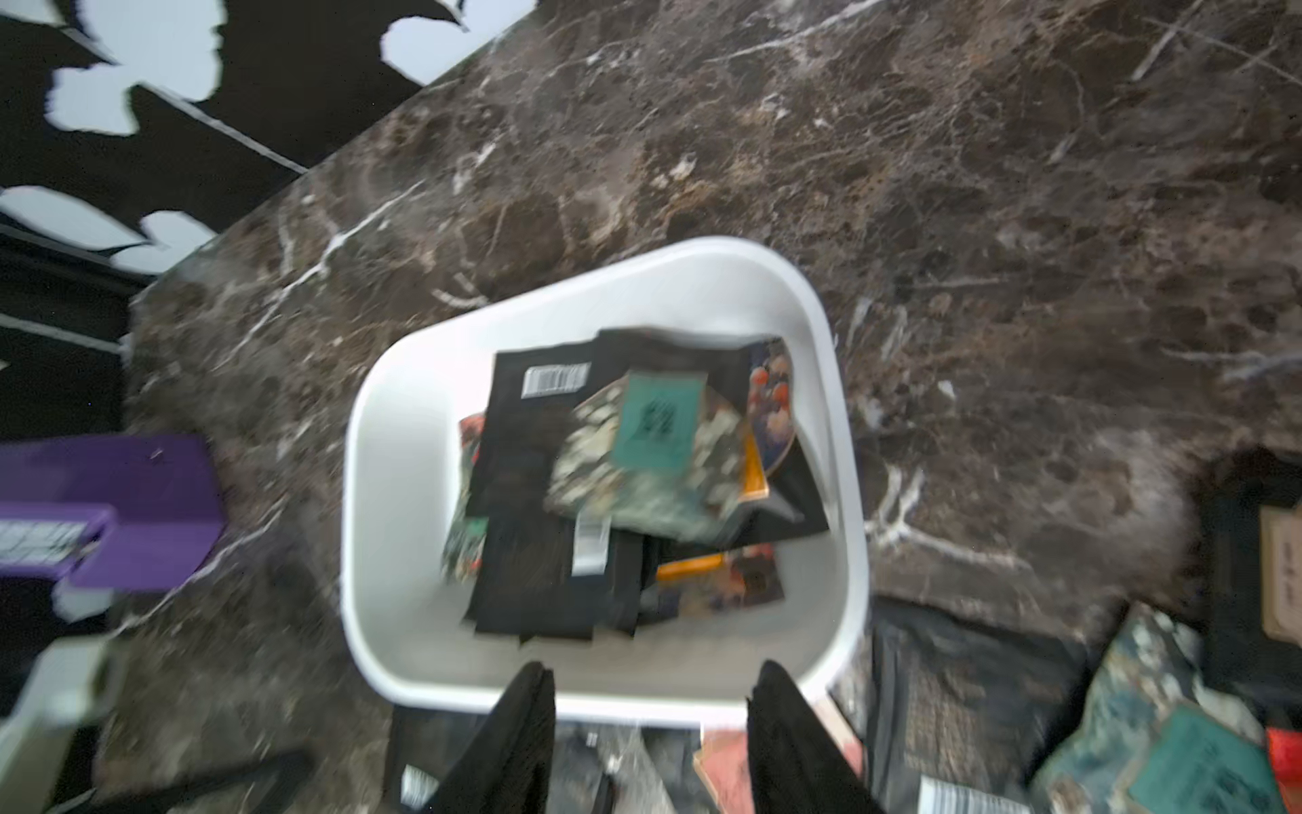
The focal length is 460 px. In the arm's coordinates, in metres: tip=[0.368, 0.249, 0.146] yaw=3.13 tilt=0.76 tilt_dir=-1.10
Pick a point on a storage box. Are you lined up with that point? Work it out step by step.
Storage box: pixel (394, 494)
Spot straight below the gripper: (759, 591)
Gap right in the image ≈ -0.192 m
Gap up in the image ≈ 0.041 m
Image right, in the arm's axes = (cos(yaw), sin(yaw)) = (cos(3.13), sin(3.13)) = (-1.000, 0.012)
Image up, in the arm's axes = (-sin(yaw), cos(yaw)) = (-0.012, -1.000)
Move = gap right × image right + gap up × image up = -0.192 × (-1.000, 0.012) + 0.041 × (-0.012, -1.000) = (0.192, -0.043) m
Target = tip + move = (0.368, 0.249) + (0.192, -0.043) = (0.560, 0.206) m
Length of the move = √(0.192² + (-0.043)²) = 0.197 m
Lined up (within 0.02 m)? 0.197 ≥ 0.02, so no
